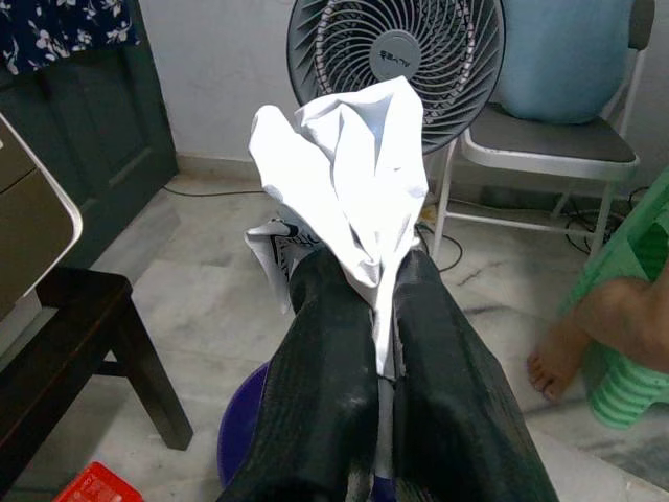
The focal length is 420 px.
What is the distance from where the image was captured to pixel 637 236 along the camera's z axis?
835 mm

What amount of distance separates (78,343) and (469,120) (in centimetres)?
54.2

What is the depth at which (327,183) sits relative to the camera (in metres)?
0.080

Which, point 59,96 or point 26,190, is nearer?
point 26,190

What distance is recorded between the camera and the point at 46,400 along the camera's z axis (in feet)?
1.507

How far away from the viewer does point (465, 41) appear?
492mm

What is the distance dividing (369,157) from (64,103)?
1.211 metres

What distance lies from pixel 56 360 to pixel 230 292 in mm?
638

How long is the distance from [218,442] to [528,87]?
990mm

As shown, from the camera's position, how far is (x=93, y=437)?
83.8 cm

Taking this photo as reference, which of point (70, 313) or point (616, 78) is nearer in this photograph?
point (70, 313)

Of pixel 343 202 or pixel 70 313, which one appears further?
pixel 70 313

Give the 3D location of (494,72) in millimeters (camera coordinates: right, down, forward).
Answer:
(190, -206, 503)

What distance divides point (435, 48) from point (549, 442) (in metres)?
0.754

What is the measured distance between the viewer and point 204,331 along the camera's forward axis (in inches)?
40.34

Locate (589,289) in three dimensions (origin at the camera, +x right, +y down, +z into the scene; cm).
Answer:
(56.6, 9.4, 94.5)

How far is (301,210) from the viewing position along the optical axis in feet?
0.249

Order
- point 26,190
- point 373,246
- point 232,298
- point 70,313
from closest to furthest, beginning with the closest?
point 373,246 < point 26,190 < point 70,313 < point 232,298

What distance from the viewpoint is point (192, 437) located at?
0.837 meters

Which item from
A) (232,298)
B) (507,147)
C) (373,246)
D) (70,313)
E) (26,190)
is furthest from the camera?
(232,298)

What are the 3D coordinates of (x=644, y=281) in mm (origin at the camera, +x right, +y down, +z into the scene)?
(448, 51, 615)

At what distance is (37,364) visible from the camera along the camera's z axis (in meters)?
0.479

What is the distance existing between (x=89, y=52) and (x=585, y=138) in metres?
1.237
